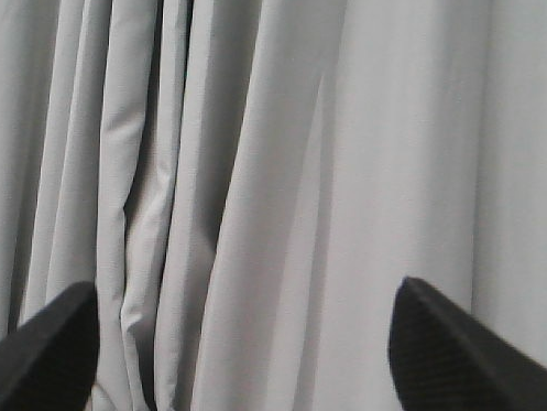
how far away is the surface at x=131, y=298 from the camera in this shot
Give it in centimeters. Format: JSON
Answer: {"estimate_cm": 58.6}
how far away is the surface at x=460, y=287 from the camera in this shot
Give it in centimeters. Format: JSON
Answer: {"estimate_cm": 56.4}
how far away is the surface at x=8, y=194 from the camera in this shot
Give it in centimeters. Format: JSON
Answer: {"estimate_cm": 64.3}
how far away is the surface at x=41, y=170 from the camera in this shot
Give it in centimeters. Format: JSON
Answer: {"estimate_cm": 61.2}
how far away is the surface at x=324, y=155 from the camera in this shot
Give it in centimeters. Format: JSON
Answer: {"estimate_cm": 61.9}
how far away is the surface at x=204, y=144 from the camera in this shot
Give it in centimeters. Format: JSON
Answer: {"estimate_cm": 57.9}
